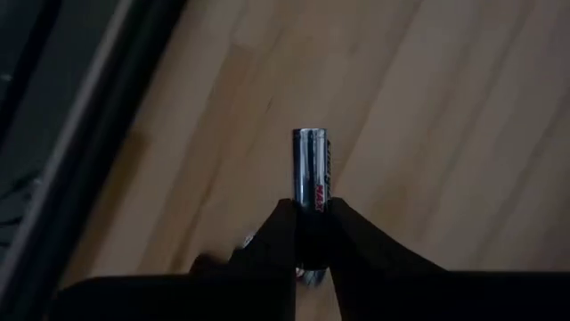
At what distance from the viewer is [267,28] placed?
0.576ft

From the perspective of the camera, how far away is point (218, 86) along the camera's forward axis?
0.589 ft

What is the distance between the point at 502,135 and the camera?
0.160m

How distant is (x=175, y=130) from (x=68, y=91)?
0.085m

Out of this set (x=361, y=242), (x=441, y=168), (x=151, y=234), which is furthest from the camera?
(x=151, y=234)

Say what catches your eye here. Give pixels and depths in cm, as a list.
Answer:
- silvery battery [311, 165]: 9.7 cm

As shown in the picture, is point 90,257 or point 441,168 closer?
point 441,168

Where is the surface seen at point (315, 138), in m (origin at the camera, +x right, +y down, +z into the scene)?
(0.010, -0.008, 0.097)

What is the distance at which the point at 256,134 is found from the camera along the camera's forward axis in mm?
177

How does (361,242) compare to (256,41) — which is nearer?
(361,242)

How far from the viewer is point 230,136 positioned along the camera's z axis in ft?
0.586

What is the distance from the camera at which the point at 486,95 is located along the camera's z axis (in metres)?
0.161

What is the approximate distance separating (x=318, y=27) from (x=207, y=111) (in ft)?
0.279

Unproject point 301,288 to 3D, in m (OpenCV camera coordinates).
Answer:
(0.009, 0.076, 0.174)

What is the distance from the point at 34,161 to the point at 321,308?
21.8 centimetres

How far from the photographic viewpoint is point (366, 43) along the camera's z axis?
169 mm

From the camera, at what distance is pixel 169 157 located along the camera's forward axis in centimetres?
18.4
